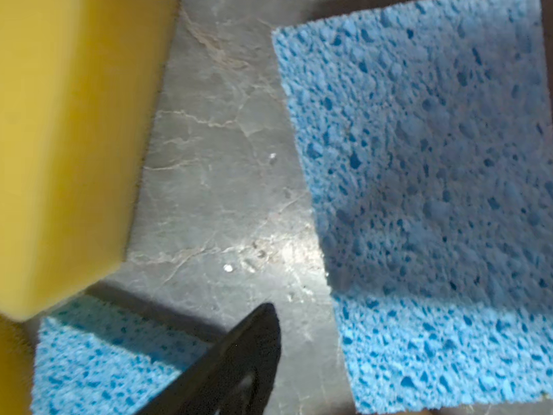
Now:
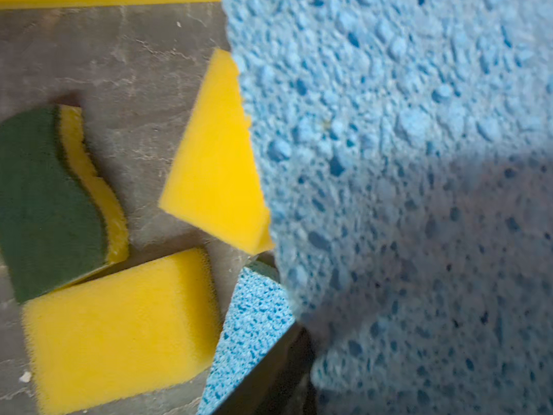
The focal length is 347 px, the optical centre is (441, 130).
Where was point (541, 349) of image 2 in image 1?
moved
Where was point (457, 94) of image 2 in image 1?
moved
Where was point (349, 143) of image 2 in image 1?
moved
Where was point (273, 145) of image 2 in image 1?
moved
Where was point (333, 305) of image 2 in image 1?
moved
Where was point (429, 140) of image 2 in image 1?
moved
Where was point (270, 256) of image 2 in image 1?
[107, 287]
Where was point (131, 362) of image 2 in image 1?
out of view
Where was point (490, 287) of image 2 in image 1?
moved
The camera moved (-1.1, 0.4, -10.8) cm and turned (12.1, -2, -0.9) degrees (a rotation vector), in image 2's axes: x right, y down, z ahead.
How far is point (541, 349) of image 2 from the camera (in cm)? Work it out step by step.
Same point in image 1: it moved, so can't triangulate
Depth ≈ 8.4 cm
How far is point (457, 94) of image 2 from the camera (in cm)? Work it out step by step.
Same point in image 1: it moved, so can't triangulate
Depth ≈ 7.5 cm
